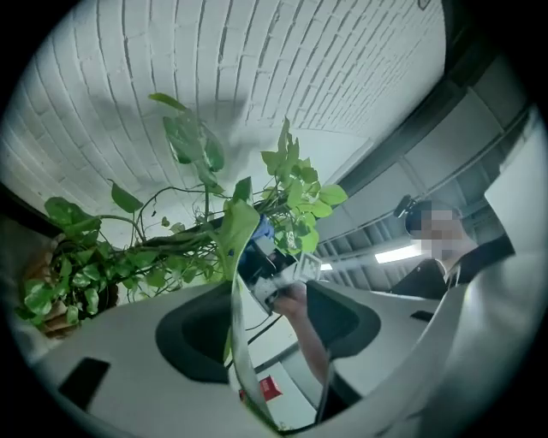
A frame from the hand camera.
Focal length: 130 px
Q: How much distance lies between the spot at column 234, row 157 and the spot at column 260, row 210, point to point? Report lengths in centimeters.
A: 33.4 cm
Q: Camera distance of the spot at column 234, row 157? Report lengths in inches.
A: 25.1 in
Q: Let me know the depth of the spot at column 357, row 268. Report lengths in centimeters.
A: 293.9 cm
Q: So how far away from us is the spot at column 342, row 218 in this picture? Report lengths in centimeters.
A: 244.3 cm
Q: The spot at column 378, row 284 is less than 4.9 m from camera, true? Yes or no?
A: yes
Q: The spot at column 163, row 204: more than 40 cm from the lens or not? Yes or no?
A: yes
